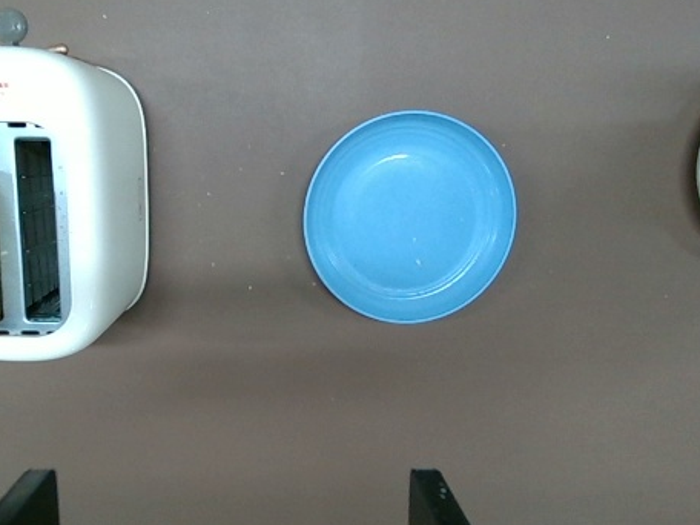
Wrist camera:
(1) To get the toaster closer to the gripper, should someone slide it right or left in the camera image?
Solution: Right
(2) If the toaster were pushed to the left in the image, would it end up nearer the photo's centre?
Solution: No
